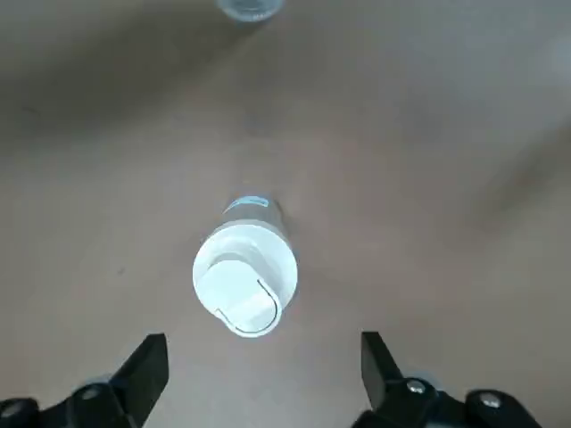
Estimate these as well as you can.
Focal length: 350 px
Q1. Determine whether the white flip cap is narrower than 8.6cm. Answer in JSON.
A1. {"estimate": true}

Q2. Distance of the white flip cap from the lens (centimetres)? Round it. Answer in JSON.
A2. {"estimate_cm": 16}

